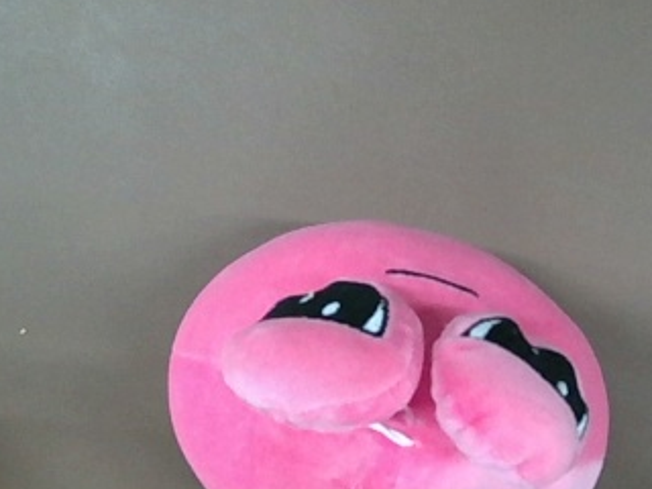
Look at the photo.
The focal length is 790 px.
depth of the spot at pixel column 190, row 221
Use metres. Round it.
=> Approximately 0.40 metres
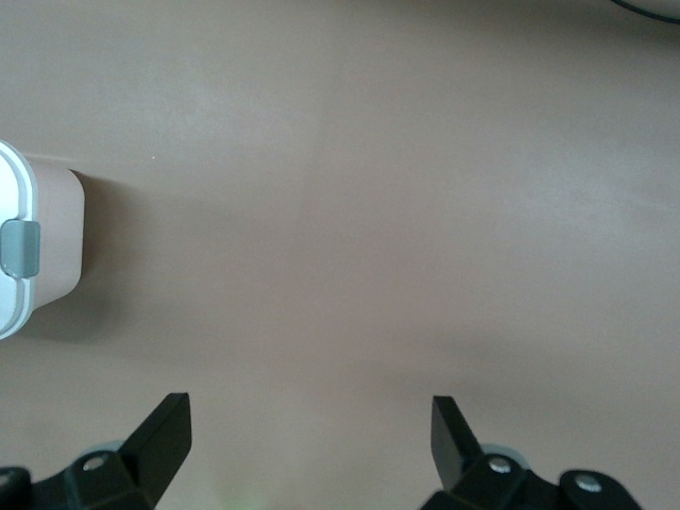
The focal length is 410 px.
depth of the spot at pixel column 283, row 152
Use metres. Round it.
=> Approximately 0.59 metres
